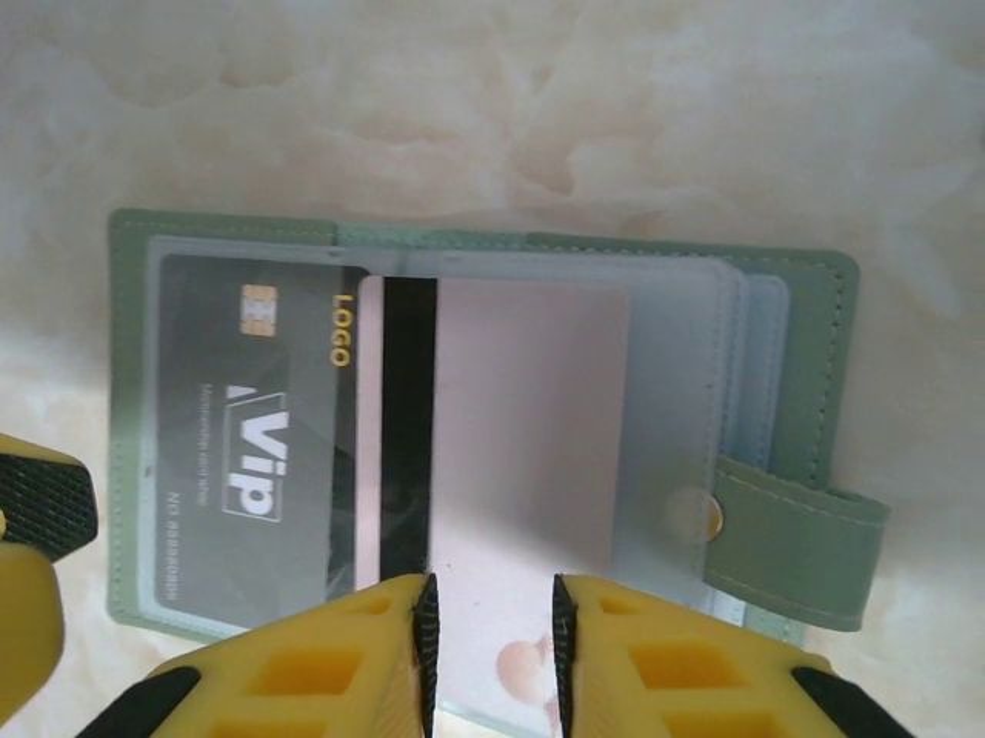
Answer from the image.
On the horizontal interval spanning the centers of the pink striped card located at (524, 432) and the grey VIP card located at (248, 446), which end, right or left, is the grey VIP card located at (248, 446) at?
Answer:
left
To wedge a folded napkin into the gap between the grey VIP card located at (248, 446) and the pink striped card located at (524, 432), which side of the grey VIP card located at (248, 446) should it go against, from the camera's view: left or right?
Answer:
right
